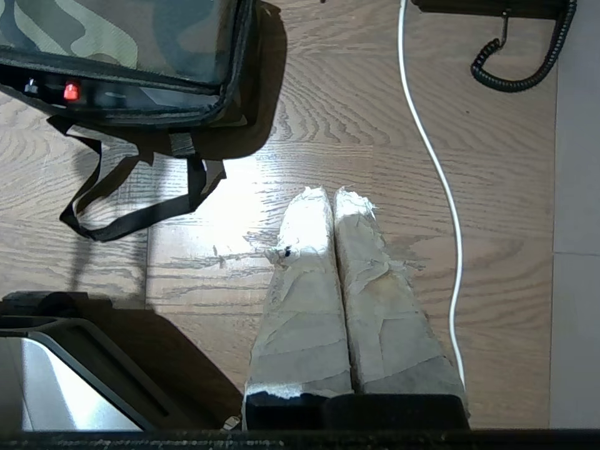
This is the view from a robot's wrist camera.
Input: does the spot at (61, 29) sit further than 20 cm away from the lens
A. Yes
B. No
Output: A
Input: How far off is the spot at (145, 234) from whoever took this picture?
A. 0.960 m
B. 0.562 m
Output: B
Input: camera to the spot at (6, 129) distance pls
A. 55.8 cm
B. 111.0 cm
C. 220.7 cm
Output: A
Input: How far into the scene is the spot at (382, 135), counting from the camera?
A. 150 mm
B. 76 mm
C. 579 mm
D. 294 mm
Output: C
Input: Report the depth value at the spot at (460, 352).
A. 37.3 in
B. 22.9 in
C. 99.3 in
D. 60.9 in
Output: B
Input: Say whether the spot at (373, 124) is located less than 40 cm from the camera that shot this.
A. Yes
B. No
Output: B
